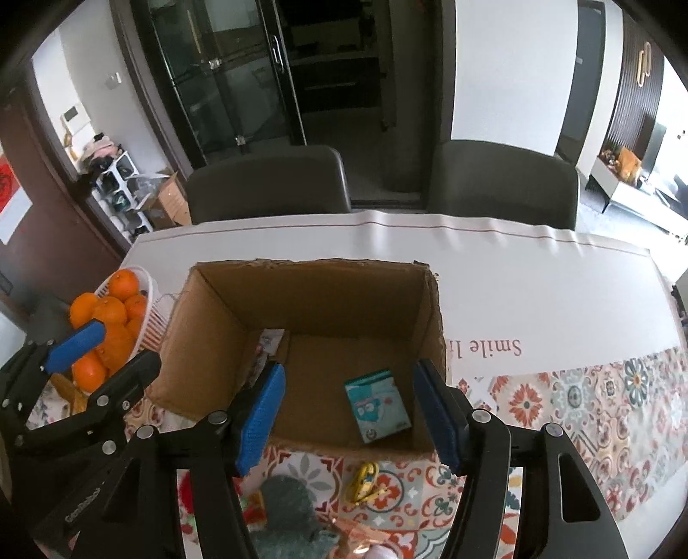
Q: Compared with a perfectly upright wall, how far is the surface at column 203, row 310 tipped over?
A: 0°
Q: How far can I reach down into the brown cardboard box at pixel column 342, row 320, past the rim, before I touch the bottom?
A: 141mm
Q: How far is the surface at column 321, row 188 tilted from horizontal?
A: 68°
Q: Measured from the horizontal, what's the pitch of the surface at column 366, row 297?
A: 89°
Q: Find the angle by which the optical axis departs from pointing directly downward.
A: 37°
